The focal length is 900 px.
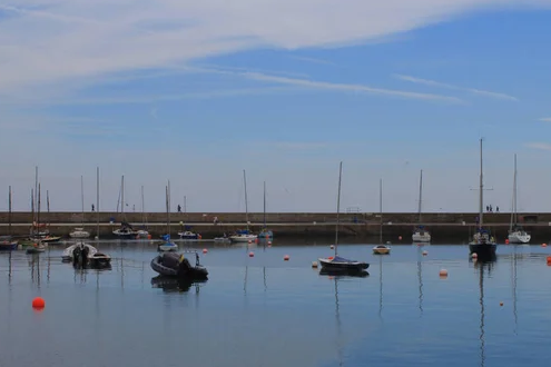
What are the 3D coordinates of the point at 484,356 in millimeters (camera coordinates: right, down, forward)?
(7452, 6166, 31997)

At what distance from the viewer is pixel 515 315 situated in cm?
4415

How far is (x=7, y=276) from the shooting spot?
6862cm

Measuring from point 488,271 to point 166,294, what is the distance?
2970 cm

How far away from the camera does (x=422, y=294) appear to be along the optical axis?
5526 cm

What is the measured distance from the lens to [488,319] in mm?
42497

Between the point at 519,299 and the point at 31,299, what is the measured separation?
1110 inches

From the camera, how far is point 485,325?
4049 cm

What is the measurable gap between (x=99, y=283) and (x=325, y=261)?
17.4 m

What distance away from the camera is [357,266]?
6805cm

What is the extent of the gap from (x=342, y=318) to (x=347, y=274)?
26.0 metres

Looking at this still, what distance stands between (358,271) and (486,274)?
10.5 m

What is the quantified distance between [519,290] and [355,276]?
1425 centimetres

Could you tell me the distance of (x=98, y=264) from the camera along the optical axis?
3066 inches

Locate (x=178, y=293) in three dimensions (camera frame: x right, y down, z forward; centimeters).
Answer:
(-607, 688, 5616)

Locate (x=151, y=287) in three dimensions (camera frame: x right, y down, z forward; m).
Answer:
(-8.25, 6.95, 59.82)

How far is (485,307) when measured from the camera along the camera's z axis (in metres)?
47.4

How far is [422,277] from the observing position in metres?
67.8
